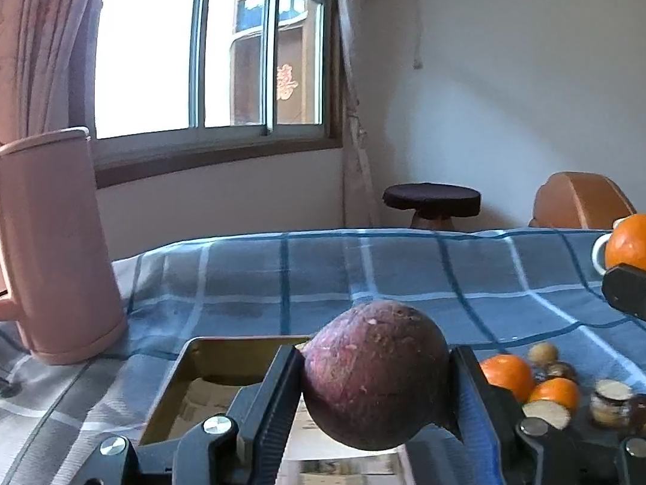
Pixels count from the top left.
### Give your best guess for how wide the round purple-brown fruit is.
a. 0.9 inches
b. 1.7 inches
b. 1.7 inches

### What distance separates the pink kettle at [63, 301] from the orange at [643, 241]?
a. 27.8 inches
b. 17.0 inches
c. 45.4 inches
b. 17.0 inches

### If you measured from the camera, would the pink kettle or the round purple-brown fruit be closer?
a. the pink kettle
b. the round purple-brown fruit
b. the round purple-brown fruit

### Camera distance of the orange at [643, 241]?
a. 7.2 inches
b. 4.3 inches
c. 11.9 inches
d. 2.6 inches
b. 4.3 inches

